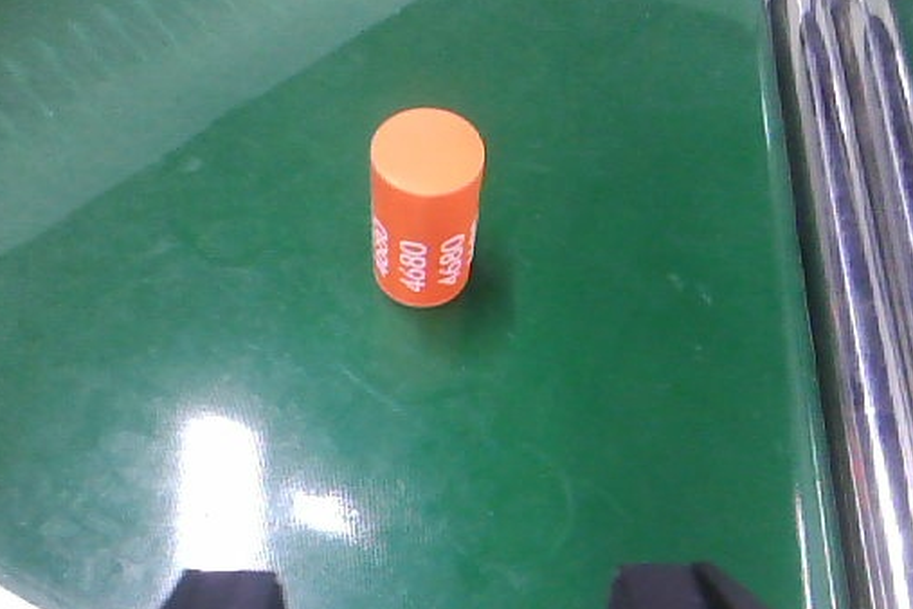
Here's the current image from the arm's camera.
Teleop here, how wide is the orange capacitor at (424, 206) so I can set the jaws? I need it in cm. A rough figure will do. It measures about 4 centimetres.
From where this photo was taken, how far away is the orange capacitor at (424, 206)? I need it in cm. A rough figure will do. 34 centimetres, roughly.
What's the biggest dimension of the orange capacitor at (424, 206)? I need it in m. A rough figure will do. Around 0.09 metres long.
